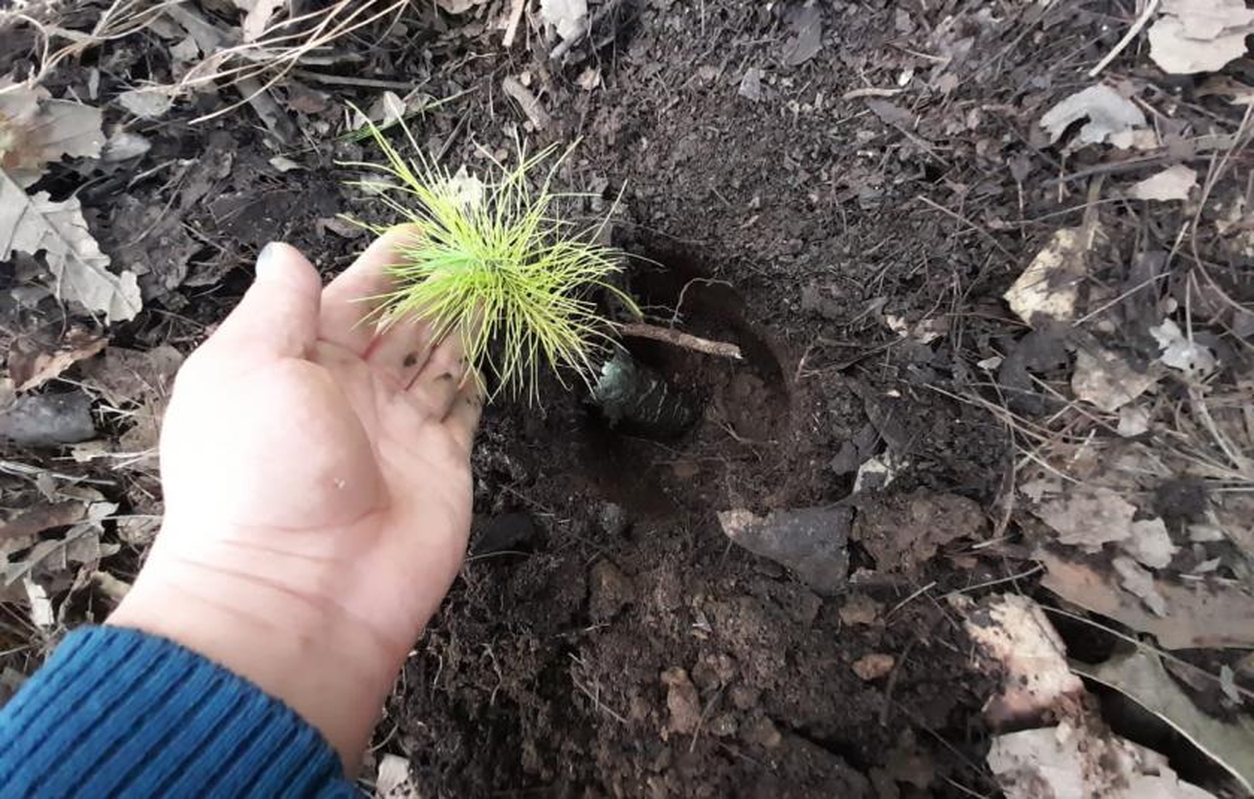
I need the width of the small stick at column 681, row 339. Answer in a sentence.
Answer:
I'd say 0.004 metres.
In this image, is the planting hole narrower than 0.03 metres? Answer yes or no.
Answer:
No
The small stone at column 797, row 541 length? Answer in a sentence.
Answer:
It's about 0.038 metres long.
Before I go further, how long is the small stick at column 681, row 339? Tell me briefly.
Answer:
Roughly 0.038 metres at its longest.
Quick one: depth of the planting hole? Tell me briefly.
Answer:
Roughly 0.292 metres from the viewpoint.
